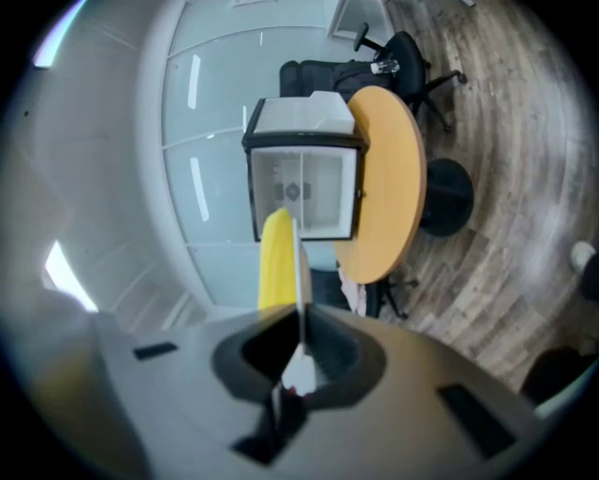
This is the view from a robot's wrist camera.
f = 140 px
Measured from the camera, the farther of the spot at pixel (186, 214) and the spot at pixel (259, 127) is the spot at pixel (186, 214).
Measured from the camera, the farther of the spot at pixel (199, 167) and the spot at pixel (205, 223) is the spot at pixel (205, 223).
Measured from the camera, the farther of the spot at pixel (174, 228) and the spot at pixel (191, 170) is the spot at pixel (174, 228).
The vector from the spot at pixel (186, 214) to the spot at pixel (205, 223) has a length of 24.2 centimeters.
